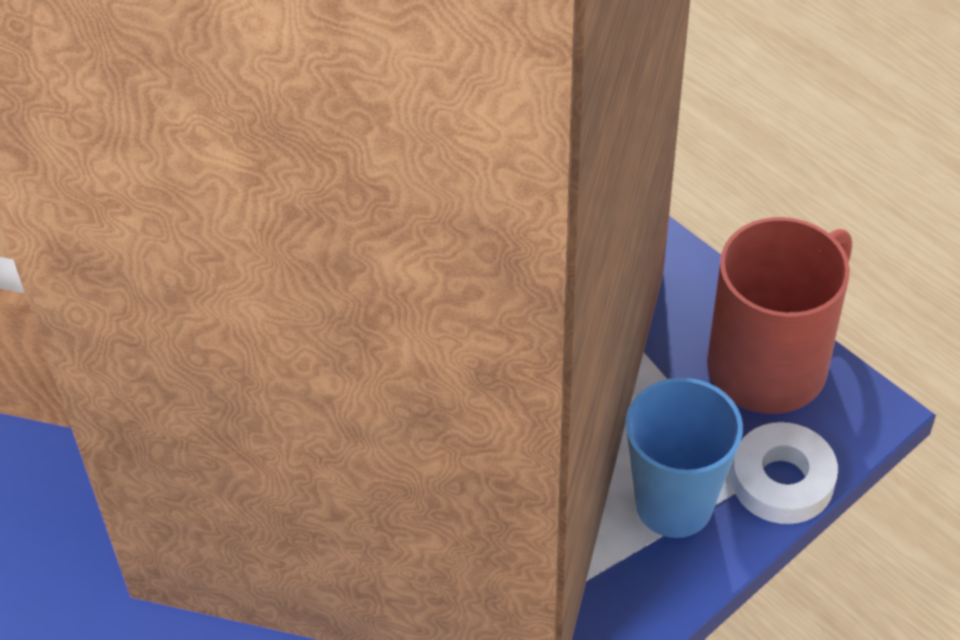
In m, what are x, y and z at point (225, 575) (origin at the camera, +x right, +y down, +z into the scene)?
(-0.160, 0.160, 1.137)

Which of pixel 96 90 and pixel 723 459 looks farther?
pixel 723 459

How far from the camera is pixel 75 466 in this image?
1.263 m

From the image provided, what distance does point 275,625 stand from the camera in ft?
3.856

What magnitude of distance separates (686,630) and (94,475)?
1.286 ft

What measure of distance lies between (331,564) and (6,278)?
0.269m

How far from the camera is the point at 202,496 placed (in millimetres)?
1065

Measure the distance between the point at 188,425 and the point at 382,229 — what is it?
0.237 meters

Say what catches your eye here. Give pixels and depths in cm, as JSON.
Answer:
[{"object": "mug", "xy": [770, 342], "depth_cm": 121.6}]

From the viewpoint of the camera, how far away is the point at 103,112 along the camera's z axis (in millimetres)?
811

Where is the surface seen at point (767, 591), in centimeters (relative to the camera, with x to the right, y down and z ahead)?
(29.7, 28.0, 187.2)

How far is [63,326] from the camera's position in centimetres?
95.8

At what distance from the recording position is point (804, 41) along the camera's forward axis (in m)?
2.367

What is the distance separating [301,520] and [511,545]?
0.128 metres

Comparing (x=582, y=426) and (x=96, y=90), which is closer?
(x=96, y=90)

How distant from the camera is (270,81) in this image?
767 millimetres

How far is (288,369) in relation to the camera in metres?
0.936

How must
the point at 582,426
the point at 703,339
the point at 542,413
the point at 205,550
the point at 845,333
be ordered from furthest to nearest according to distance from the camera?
the point at 845,333, the point at 703,339, the point at 205,550, the point at 582,426, the point at 542,413
